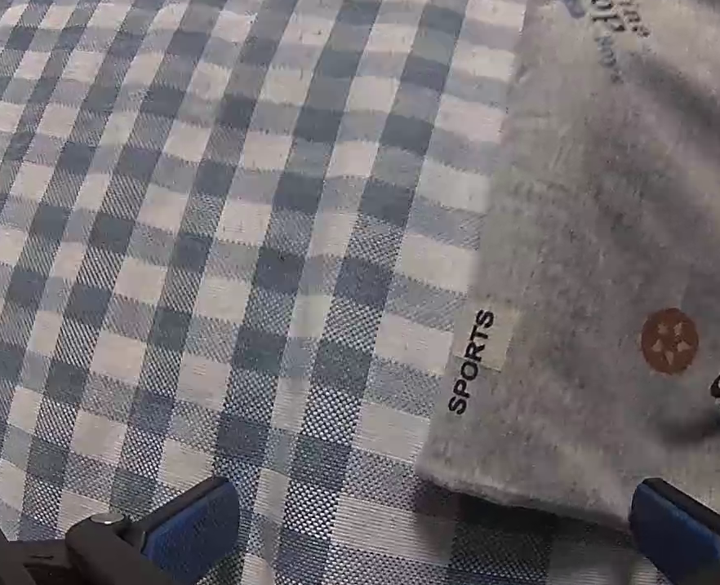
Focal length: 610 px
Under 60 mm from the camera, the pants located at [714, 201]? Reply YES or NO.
NO
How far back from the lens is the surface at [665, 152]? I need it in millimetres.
Its depth is about 150 mm.
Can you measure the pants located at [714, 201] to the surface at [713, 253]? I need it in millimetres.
approx 15 mm
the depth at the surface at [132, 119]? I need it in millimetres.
197 mm.
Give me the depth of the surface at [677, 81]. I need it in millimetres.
153 mm from the camera.
